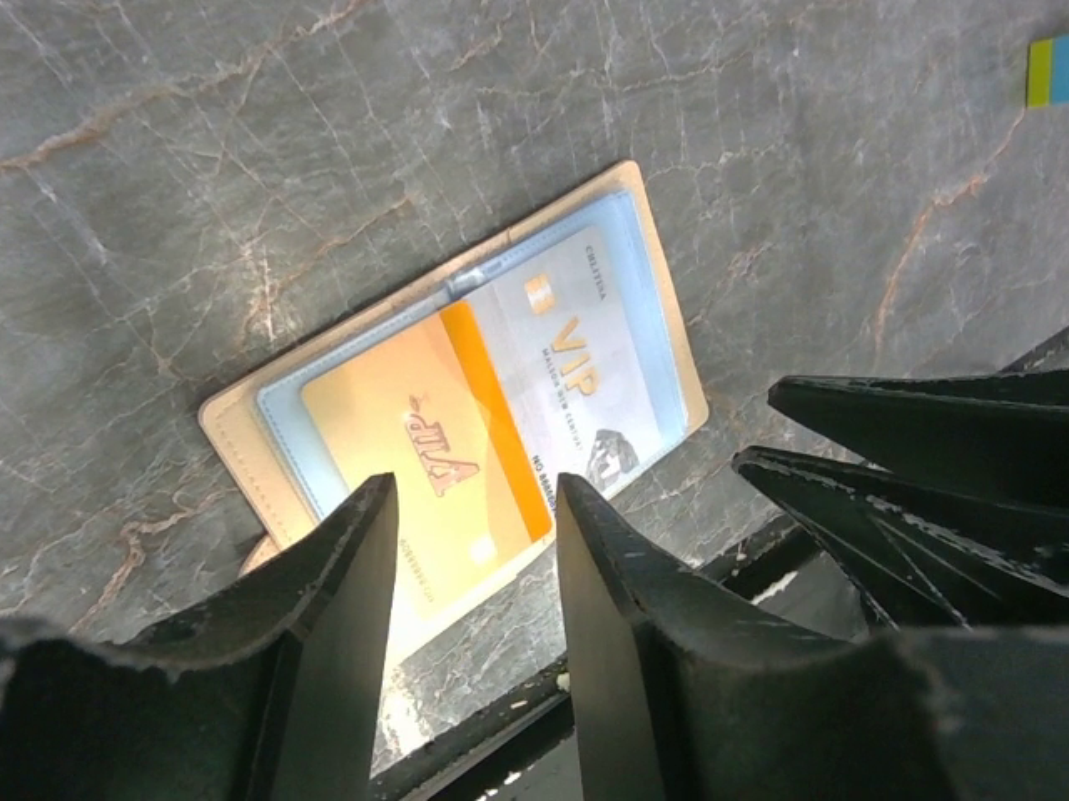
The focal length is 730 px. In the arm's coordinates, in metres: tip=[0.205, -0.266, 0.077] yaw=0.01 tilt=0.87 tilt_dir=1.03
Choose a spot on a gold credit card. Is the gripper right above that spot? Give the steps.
Gold credit card: at (408, 408)
Where the gripper would land: (361, 438)
Gap right in the image ≈ 0.015 m
Gap up in the image ≈ 0.007 m
Image right, in the arm's axes = (cos(yaw), sin(yaw)) = (cos(0.01), sin(0.01)) = (1.000, 0.010)
Image up, in the arm's axes = (-sin(yaw), cos(yaw)) = (-0.010, 1.000)
Move = gap right × image right + gap up × image up = 0.015 × (1.000, 0.010) + 0.007 × (-0.010, 1.000) = (0.015, 0.007) m
Target = tip + move = (0.205, -0.266) + (0.015, 0.007) = (0.220, -0.259) m
Length of the move = √(0.015² + 0.007²) = 0.017 m
Lined up (within 0.02 m)? 0.017 < 0.02, so yes
